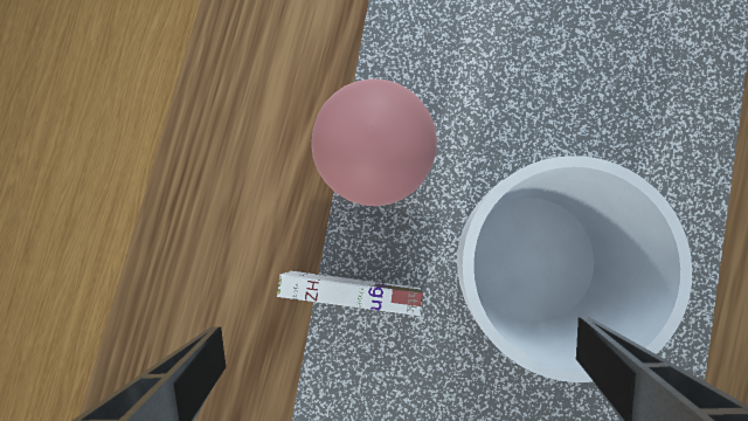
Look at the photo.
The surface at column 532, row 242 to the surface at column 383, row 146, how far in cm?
11.1
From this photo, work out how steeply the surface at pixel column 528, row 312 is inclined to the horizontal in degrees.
0
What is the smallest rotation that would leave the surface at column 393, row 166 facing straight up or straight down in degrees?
37
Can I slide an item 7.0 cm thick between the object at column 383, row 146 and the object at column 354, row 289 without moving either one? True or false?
false
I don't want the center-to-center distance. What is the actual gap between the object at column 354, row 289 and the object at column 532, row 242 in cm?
2.0
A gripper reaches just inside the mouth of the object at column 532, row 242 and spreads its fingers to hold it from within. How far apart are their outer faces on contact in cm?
8.8
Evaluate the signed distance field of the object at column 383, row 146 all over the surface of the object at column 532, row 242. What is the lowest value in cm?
2.9
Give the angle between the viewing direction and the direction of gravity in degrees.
4
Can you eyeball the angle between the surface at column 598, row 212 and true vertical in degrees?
10
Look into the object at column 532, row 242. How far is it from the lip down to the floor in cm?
6.2
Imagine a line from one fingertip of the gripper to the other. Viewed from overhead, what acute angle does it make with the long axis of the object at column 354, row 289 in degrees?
9
